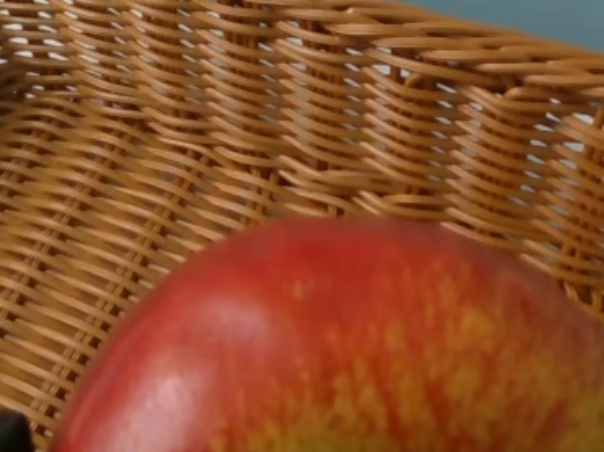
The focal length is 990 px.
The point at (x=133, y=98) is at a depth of 31 centimetres.
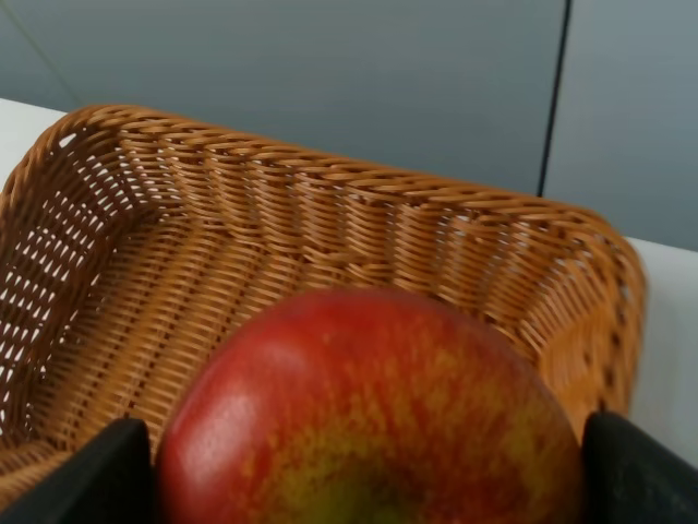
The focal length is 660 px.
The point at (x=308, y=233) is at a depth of 35 centimetres.
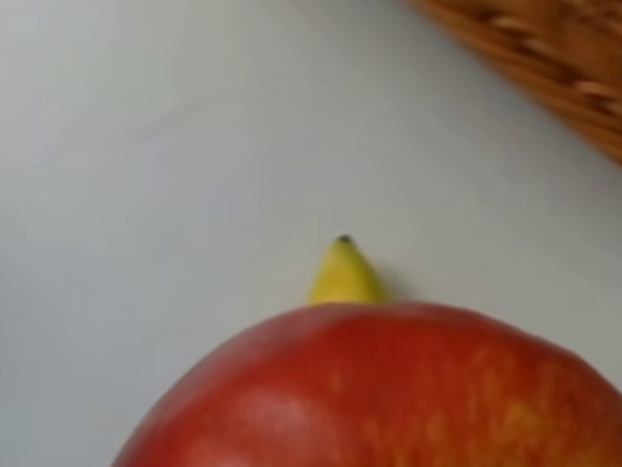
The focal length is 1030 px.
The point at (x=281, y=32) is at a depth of 34 centimetres.
